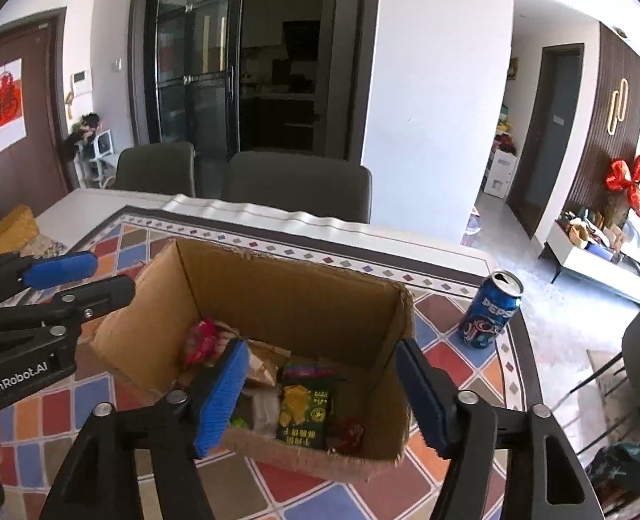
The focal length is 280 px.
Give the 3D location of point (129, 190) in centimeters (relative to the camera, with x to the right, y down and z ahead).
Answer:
(-66.7, -24.9, 77.8)

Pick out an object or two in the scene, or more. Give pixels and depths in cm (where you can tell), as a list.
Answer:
- Pepsi can [490,311]: 29.7 cm
- patterned tabletop [327,509]

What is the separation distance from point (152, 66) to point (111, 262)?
161.6cm

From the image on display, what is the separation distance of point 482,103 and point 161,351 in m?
1.341

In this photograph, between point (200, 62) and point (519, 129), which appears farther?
point (519, 129)

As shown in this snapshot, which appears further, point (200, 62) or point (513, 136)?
point (513, 136)

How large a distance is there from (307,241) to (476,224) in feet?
5.129

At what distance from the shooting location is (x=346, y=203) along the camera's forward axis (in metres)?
0.610

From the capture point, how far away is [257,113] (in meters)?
3.000

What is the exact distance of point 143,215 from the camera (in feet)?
1.930

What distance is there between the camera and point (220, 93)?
1.295 meters

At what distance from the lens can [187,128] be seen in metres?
1.481

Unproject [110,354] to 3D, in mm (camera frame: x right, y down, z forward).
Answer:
(-171, 75, 166)

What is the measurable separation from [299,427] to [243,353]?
16.1 centimetres

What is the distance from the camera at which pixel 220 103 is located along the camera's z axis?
4.379 ft

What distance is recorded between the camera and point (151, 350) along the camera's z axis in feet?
0.740

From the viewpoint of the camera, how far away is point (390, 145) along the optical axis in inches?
45.21

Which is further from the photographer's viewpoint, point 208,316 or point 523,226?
point 523,226
